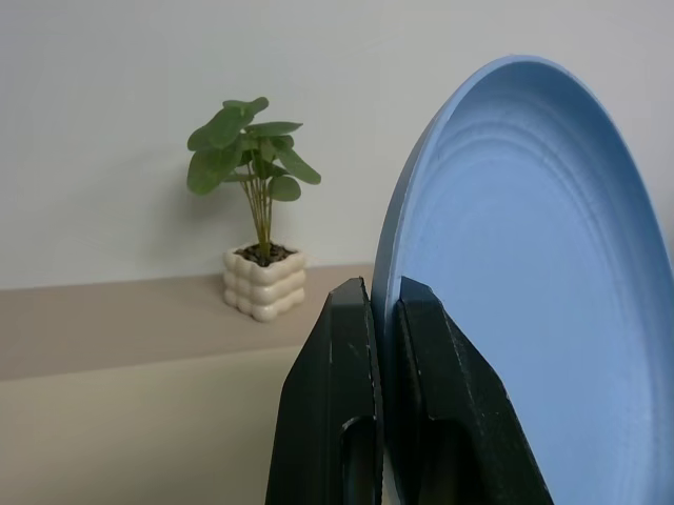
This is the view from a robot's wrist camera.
camera to the point at 279,435 distance pls
Use meters.
=> 0.060 m
depth from camera for the point at 632,357
Use meters.
=> 0.202 m
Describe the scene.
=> A dark two-fingered gripper holds a round blue plate by its rim. Behind it, a leafy green plant in a white, bumpy pot sits on a flat beige surface against a pale wall.
Where along the depth axis is the point at 451,293, counting from the camera, in meters?
=> 0.131 m
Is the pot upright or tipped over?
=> The pot is standing upright.
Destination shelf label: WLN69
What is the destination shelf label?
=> It is WLN69.
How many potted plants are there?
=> There is one potted plant.
distance from camera to the small potted plant at 258,216, in meters?
=> 0.540 m
